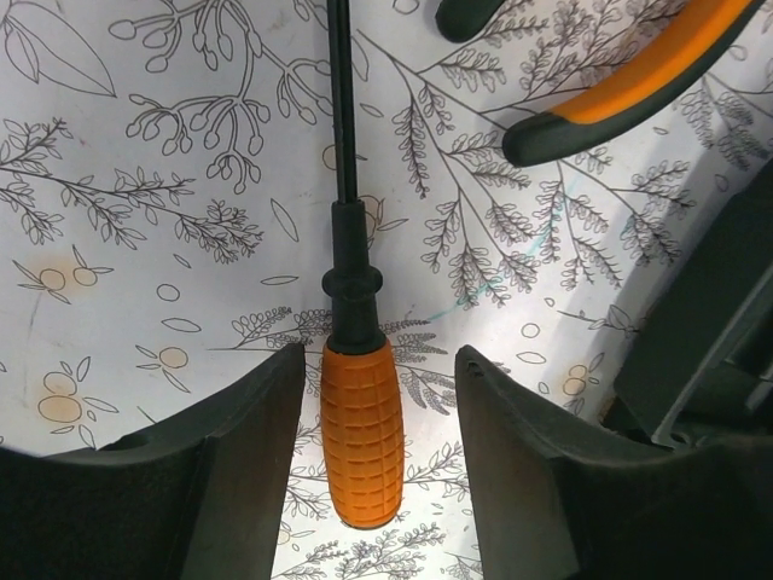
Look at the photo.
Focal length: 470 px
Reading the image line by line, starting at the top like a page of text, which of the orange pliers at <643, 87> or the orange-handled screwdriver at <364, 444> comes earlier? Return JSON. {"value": "the orange pliers"}
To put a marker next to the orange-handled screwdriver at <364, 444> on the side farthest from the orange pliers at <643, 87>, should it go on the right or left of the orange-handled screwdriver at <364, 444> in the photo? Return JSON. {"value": "left"}
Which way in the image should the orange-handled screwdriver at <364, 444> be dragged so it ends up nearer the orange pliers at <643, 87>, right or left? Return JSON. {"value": "right"}
